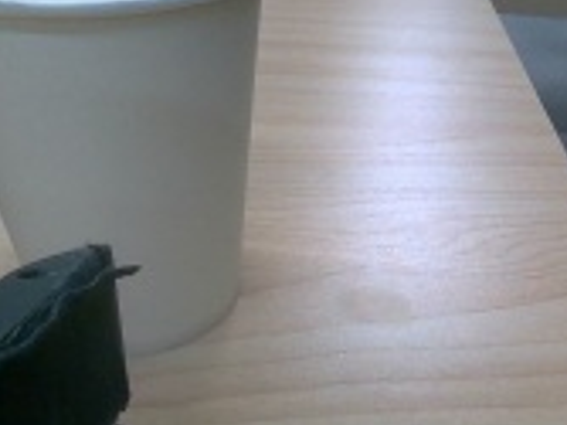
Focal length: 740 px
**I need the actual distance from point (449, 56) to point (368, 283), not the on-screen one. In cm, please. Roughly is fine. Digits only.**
19

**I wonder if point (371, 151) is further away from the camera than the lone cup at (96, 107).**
Yep.

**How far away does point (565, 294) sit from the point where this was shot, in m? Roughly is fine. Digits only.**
0.21

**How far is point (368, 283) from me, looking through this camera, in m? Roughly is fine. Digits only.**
0.21

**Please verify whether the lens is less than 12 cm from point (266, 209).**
Nope.

